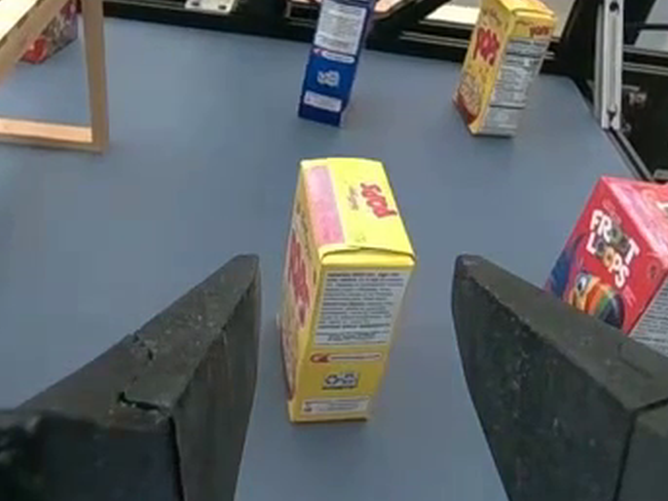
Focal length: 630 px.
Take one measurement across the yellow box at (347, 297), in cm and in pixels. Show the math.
Actual size ≈ 13.9 cm
Edge pixels: (341, 420), (355, 159)
Size in pixels = √((355 − 341)² + (420 − 159)²) = 261 px
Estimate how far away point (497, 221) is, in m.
0.497
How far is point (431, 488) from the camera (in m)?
0.316
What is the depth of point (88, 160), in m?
0.490
